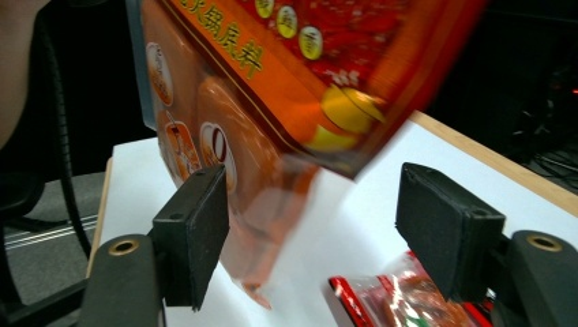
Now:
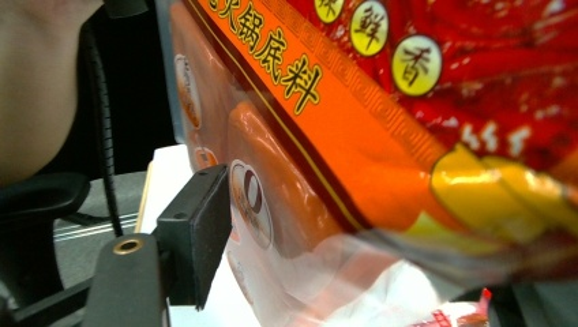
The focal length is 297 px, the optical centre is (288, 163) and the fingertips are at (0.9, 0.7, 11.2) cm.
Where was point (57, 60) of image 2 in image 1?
[14, 45]
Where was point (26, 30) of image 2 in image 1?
out of view
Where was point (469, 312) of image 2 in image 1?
[408, 276]
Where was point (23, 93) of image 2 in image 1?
out of view
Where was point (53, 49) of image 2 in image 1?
[11, 35]
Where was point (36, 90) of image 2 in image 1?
out of view
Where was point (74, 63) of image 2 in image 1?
[28, 48]
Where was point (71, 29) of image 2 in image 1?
[28, 15]
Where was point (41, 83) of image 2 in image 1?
out of view
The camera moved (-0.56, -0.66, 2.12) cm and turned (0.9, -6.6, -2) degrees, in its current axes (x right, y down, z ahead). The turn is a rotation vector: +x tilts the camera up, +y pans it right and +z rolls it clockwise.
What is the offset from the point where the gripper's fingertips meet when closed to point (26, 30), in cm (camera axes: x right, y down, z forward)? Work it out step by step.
Match in image 1: out of view, so can't triangulate
Estimated depth ≈ 20.2 cm
Right of the camera = (x - centre x) * depth / focal length = (26 - 288) * 20.2 / 297 = -17.8 cm
Down from the camera = (y - centre y) * depth / focal length = (30 - 163) * 20.2 / 297 = -9.0 cm
From the fingertips = (right, down, depth) - fingertips = (-17.8, -9.0, 20.2) - (0.9, 0.7, 11.2) = (-18.7, -9.7, 9.0) cm
If I closed now, would that point be between the fingertips? no
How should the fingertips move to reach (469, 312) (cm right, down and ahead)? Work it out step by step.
Match in image 1: (408, 276)
Lens distortion: small, but the parallax is too slight for a reliable depth
Estimated depth ≈ 22.2 cm
Right of the camera ≈ 13.7 cm
Down from the camera ≈ 11.3 cm
From the fingertips = (right, down, depth) - fingertips = (13.7, 11.3, 22.2) - (0.9, 0.7, 11.2) = (12.8, 10.6, 11.0) cm
If I closed now, would that point be between the fingertips? no
